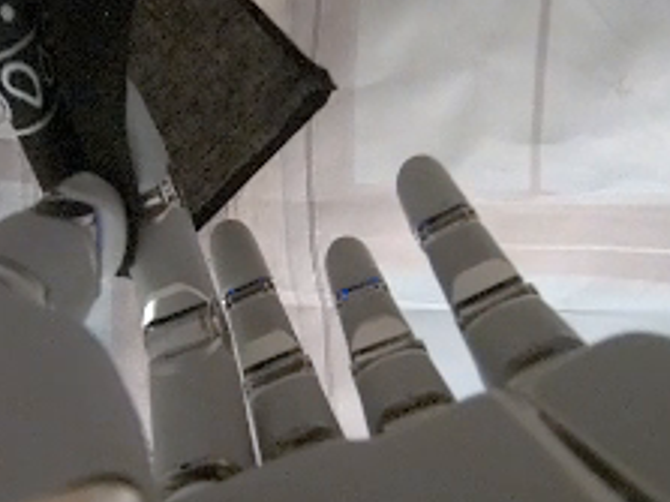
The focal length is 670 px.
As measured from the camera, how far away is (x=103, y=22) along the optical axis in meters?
0.11

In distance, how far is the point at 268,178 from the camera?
337mm

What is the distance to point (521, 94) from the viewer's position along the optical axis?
0.27 meters

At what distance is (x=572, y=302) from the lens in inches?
11.86

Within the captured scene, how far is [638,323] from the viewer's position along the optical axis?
296 mm

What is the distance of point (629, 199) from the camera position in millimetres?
272

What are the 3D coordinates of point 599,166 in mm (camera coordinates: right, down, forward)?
(94, -28, 269)

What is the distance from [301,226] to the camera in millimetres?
335

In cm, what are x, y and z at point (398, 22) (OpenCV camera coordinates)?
(2.3, -8.7, 29.0)

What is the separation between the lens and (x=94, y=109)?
0.379 ft

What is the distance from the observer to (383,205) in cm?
31.0

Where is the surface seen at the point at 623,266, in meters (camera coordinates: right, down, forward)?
(0.109, 0.006, 0.285)

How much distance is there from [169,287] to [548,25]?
0.19 m
